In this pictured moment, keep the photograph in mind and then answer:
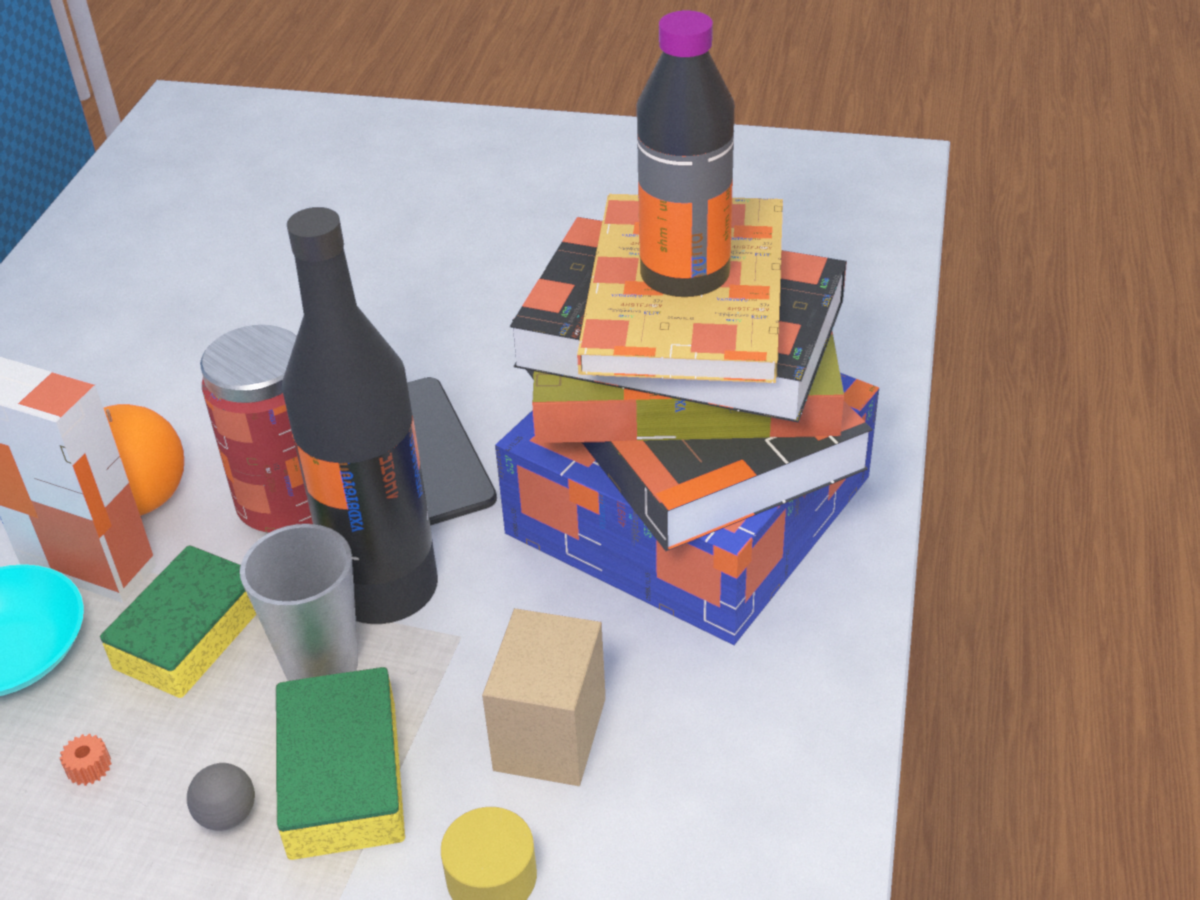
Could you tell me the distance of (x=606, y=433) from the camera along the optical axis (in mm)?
966

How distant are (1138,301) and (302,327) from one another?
1684 mm

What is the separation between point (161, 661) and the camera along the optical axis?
37.95 inches

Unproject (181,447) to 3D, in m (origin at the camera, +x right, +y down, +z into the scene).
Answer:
(-0.306, -0.002, 1.102)

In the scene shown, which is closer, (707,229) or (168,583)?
(707,229)

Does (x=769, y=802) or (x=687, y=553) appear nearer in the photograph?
(x=769, y=802)

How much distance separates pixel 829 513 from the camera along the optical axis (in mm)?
1066

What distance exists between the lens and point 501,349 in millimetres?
1242

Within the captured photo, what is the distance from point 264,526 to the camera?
42.61 inches

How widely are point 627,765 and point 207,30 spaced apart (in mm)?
2450

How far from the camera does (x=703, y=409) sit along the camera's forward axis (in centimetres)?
95.2

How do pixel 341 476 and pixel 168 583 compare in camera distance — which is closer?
pixel 341 476

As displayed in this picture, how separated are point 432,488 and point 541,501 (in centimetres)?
11.4

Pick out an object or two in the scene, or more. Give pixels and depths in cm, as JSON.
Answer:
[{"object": "cup", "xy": [311, 622], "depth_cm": 92.4}, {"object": "sponge", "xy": [337, 764], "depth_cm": 89.7}]

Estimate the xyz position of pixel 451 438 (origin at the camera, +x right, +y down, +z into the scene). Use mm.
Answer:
(-113, -9, 1151)

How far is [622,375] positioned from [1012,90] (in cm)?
204.4

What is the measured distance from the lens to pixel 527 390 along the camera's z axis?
1.20 m

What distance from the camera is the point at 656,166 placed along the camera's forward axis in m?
0.88
